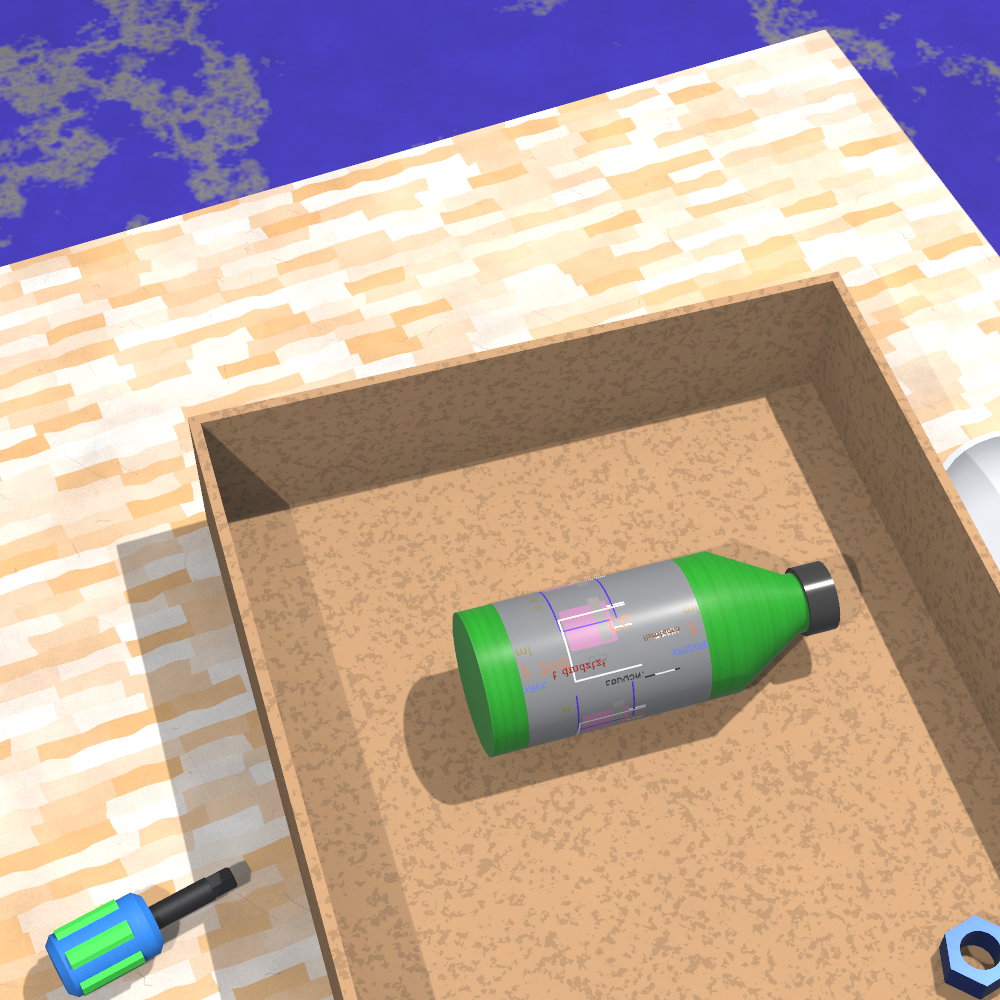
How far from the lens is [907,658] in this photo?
2.910ft

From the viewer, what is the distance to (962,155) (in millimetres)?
1952

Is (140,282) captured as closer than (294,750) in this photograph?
No

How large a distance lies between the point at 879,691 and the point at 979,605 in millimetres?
62

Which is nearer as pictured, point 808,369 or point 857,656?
point 857,656

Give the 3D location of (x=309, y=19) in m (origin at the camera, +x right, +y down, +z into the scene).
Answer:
(-0.193, -0.486, 2.062)

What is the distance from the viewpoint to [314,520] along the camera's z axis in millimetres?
929

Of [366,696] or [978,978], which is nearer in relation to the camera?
[978,978]

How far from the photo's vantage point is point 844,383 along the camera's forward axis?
937 millimetres

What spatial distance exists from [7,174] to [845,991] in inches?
54.18

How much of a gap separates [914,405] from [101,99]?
4.013 ft

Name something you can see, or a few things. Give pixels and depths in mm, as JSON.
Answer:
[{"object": "screwdriver", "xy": [124, 934], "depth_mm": 782}, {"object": "nut", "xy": [962, 970], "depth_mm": 787}]

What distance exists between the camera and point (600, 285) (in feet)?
3.344

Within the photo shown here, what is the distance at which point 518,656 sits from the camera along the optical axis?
0.816m

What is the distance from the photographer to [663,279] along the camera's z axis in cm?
102.2

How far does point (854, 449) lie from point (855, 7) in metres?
1.247

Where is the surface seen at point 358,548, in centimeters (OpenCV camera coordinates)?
(-6.4, 2.2, 92.0)

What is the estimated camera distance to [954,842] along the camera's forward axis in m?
0.835
